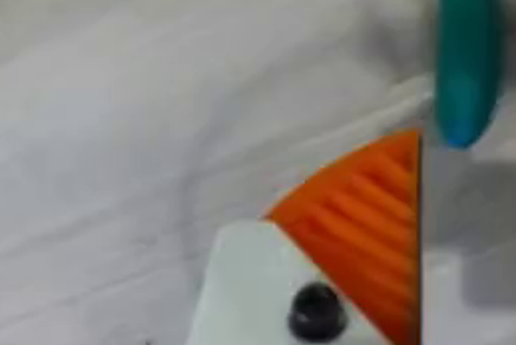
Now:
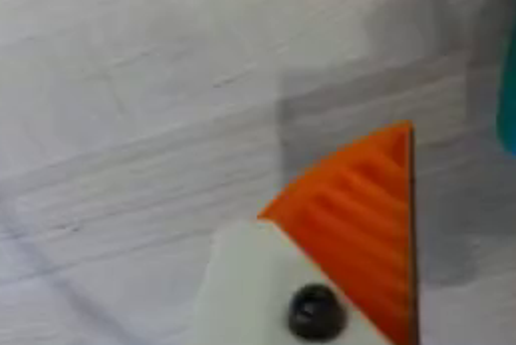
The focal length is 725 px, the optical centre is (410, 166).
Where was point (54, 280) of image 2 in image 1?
[135, 284]
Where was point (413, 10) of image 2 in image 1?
[371, 57]
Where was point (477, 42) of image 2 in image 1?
[419, 73]
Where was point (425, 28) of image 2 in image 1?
[381, 68]
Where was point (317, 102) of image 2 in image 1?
[310, 131]
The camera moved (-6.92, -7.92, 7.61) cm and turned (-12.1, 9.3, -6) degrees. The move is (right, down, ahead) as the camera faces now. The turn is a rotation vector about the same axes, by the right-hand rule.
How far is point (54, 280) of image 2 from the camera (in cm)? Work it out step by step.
Same point in image 1: (135, 284)
Lens distortion: small
With the camera's turn undone = (135, 284) rotated by (12.1, -9.3, 6) degrees = (-11, 95)
Shift in y = 95 - 280 = -185 px
Pixels from centre = 95 - 166 = -71 px
Depth = (focal length * move down - pixels from centre * move ahead) / shift = (725 * (-7.92) - (-71) * 7.61) / (-185) = (-5742 - (-540.31)) / (-185) = -5201.69 / (-185) = 28.1 cm
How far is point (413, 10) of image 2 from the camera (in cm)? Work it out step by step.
Same point in image 1: (371, 57)
Lens distortion: small
With the camera's turn undone = (371, 57) rotated by (12.1, -9.3, 6) degrees = (266, -122)
Shift in x = 266 - 413 = -147 px
Pixels from centre = 266 - 410 = -144 px
Depth = (focal length * move right - pixels from centre * move ahead) / shift = (725 * (-6.92) - (-144) * 7.61) / (-147) = (-5017 - (-1095.84)) / (-147) = -3921.16 / (-147) = 26.7 cm
